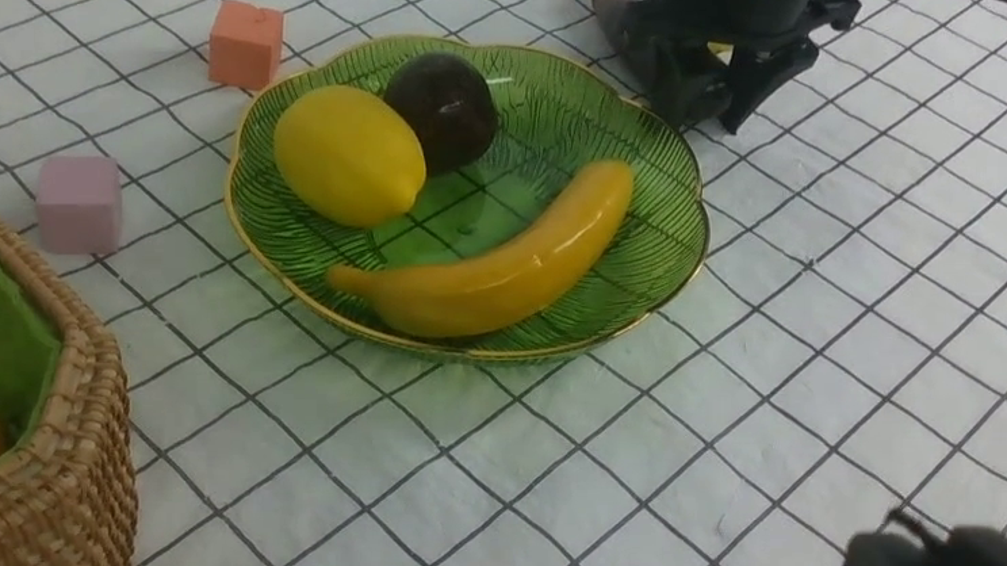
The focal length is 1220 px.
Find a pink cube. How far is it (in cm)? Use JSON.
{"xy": [75, 179], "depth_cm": 61.7}
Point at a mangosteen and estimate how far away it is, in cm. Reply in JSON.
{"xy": [436, 91], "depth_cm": 65.0}
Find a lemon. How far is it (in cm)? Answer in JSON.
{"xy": [352, 165], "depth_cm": 61.2}
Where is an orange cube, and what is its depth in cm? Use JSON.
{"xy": [249, 27], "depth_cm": 71.6}
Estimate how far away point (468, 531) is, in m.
0.54
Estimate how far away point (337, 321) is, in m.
0.57
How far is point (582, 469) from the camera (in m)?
0.57
